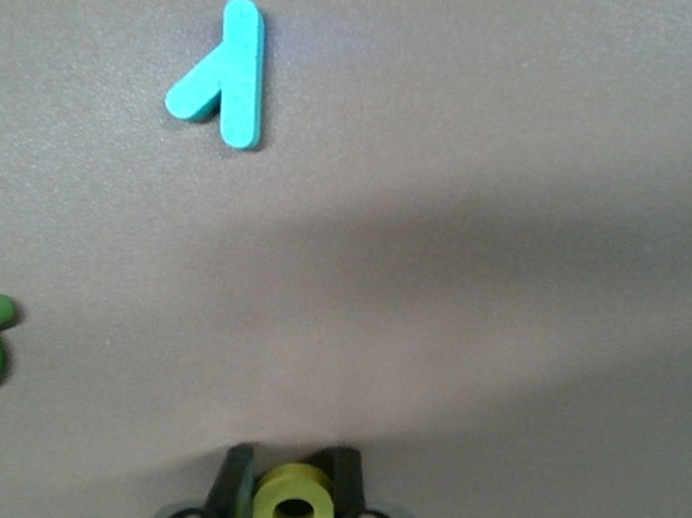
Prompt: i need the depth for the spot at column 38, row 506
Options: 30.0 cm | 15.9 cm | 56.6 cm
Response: 15.9 cm

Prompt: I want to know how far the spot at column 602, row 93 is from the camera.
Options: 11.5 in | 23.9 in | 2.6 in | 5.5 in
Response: 5.5 in

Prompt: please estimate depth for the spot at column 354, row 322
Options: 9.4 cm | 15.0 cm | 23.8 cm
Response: 15.0 cm

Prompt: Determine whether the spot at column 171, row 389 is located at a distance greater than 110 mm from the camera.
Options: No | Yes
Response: Yes

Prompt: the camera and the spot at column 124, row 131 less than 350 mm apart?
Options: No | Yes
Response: Yes

